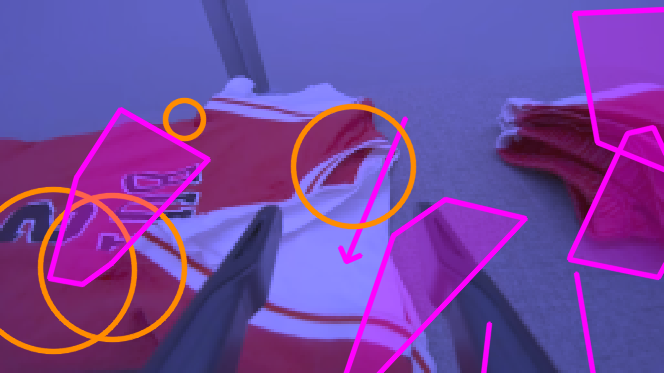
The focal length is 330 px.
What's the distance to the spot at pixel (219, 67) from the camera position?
0.652 m

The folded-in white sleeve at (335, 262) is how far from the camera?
0.168 m

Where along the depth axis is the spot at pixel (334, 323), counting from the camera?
0.138 m

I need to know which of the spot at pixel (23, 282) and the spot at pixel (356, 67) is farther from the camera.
the spot at pixel (356, 67)

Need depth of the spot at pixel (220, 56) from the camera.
0.635 m

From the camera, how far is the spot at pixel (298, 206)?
0.190 m

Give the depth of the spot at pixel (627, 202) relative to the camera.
0.162 m

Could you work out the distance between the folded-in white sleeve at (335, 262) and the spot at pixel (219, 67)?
0.599 m

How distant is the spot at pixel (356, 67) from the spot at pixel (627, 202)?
0.537 m

